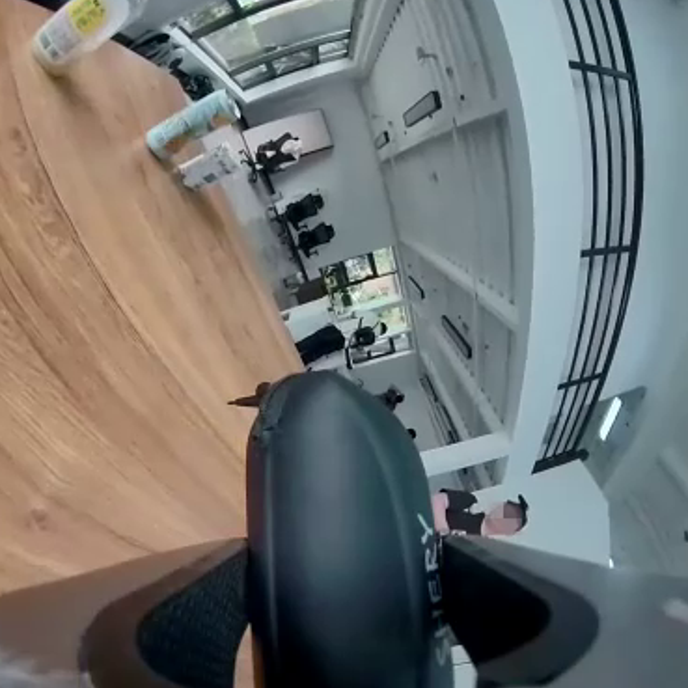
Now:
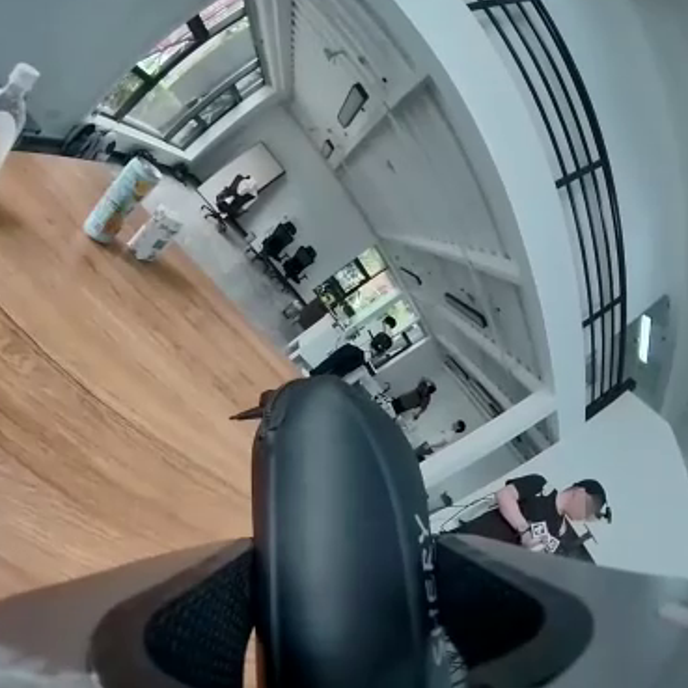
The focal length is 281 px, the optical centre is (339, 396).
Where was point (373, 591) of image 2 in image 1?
on the gripper
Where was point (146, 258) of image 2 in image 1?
[192, 186]
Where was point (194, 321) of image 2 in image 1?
[217, 262]
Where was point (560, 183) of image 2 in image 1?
[585, 254]
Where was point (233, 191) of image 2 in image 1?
[277, 146]
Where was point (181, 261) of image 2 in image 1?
[220, 201]
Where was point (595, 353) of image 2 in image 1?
[560, 416]
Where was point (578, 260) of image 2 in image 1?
[576, 327]
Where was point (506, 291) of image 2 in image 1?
[499, 333]
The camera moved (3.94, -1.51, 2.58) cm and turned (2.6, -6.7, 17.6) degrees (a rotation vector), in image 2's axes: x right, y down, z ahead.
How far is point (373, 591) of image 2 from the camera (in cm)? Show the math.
Same point in image 1: it moves with the camera, so can't triangulate
Estimated depth ≈ 8.8 cm
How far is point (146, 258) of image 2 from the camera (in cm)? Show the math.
Same point in image 1: (192, 186)
Lens distortion: too large to triangulate
Estimated depth ≈ 42.5 cm
